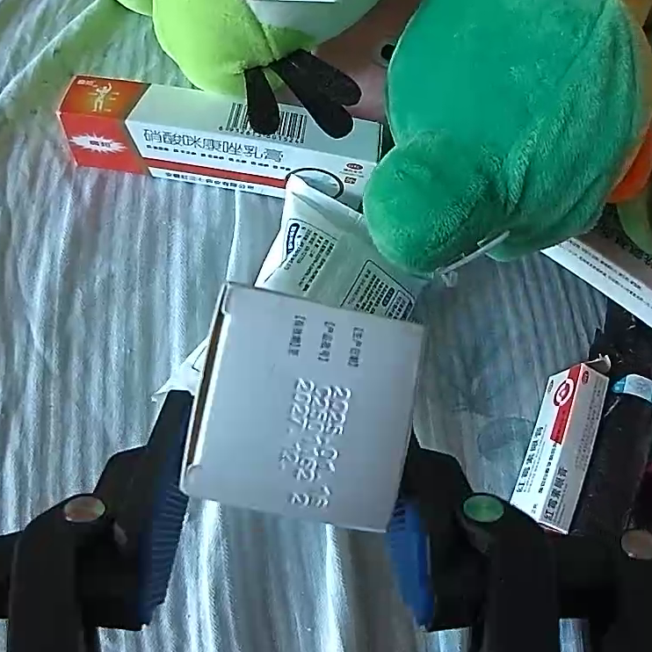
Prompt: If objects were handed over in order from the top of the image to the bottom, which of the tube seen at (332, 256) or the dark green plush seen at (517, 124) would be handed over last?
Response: the tube

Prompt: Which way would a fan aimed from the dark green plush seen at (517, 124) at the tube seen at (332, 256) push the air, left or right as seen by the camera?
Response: left

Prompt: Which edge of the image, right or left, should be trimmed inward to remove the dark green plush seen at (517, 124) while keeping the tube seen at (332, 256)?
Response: right

